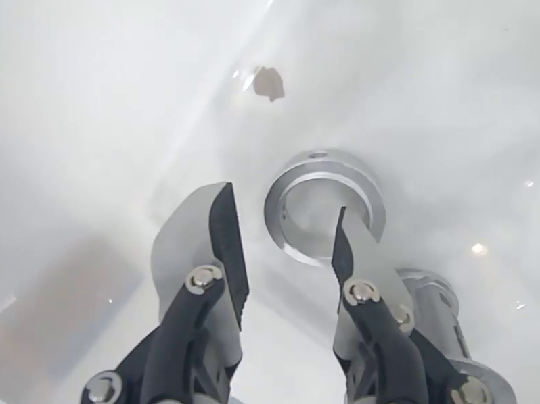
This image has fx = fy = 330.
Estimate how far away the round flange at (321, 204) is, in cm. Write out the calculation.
Real span ~ 4.3 cm
Opposite edges: (269, 231), (374, 179)
Span in the image = sqrt((374 - 269)**2 + (231 - 179)**2) = 117 px
Distance = focal length * real span / span in the image = 330 * 4.3 / 117 = 12.1 cm
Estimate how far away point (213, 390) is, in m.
0.08
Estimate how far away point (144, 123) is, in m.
0.13
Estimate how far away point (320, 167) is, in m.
0.12
